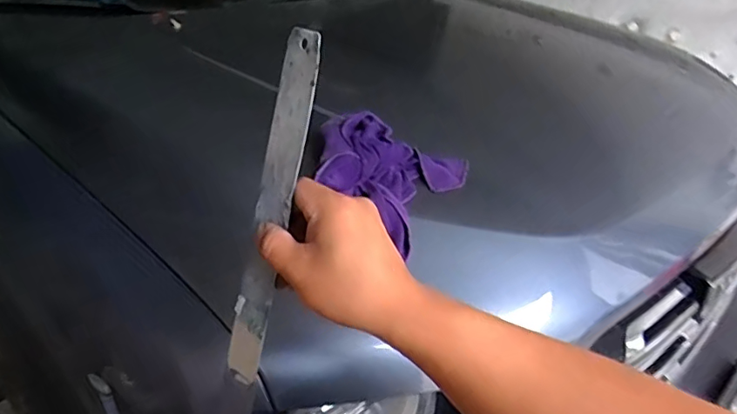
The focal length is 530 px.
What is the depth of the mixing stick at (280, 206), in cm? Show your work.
Edge pixels: (309, 29), (239, 381)
Physical size ≈ 25.7 cm
Apparent size = √((309 − 239)² + (381 − 29)²) = 359 px
Depth = focal length × physical size / apparent size = 530 × 25.7 / 359 = 37.9 cm
